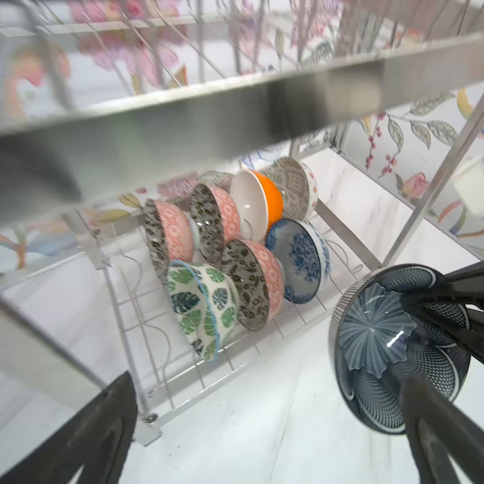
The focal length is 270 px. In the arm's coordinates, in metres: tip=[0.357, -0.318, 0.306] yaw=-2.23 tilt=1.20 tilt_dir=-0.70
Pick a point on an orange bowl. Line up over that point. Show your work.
Orange bowl: at (274, 200)
Going straight down, the gripper lands at: (246, 464)
Error right in the image: about 0.024 m
Error up in the image: about 0.291 m
Image right, in the arm's axes = (cos(yaw), sin(yaw)) = (cos(-2.23), sin(-2.23)) = (-0.612, -0.790)
Image up, in the arm's axes = (-sin(yaw), cos(yaw)) = (0.790, -0.612)
Move = error right * image right + error up * image up = 0.024 * (-0.612, -0.790) + 0.291 * (0.790, -0.612) = (0.215, -0.197) m
New position = tip + move = (0.357, -0.318) + (0.215, -0.197) = (0.572, -0.515) m
Distance to move = sqrt(0.215^2 + (-0.197)^2) = 0.292 m
Lined up before the move (within 0.02 m)? 0.292 >= 0.02, so no
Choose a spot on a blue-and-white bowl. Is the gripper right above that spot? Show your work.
Blue-and-white bowl: at (295, 243)
Going straight down, the gripper lands at: (246, 464)
Error right in the image: about 0.059 m
Error up in the image: about 0.242 m
Image right, in the arm's axes = (cos(yaw), sin(yaw)) = (cos(-2.23), sin(-2.23)) = (-0.612, -0.790)
Image up, in the arm's axes = (-sin(yaw), cos(yaw)) = (0.790, -0.612)
Move = error right * image right + error up * image up = 0.059 * (-0.612, -0.790) + 0.242 * (0.790, -0.612) = (0.155, -0.195) m
New position = tip + move = (0.357, -0.318) + (0.155, -0.195) = (0.512, -0.513) m
Distance to move = sqrt(0.155^2 + (-0.195)^2) = 0.249 m
Lined up (within 0.02 m)? 0.249 >= 0.02, so no
